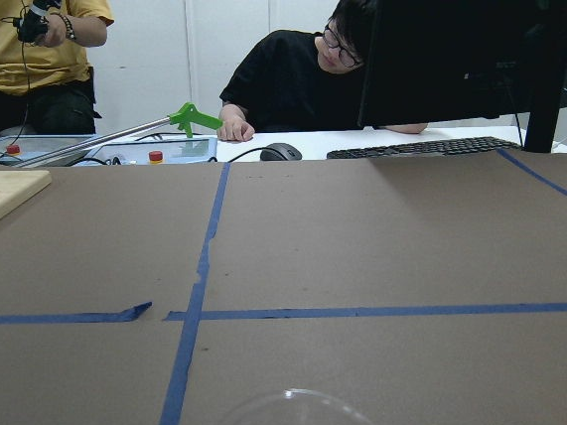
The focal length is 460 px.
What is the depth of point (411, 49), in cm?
68.6
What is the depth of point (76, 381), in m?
0.266
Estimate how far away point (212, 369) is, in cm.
27.2
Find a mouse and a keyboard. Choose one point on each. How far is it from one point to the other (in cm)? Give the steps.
Mouse: at (283, 151), depth ≈ 103.2 cm
Keyboard: at (469, 144), depth ≈ 108.0 cm
Difference in the image plane ≈ 44.1 cm
Depth difference = 108.0 - 103.2 = 4.8 cm
Straight-line distance = sqrt(difference in the image plane^2 + depth difference^2) = sqrt(44.1^2 + 4.8^2) = 44.4 cm
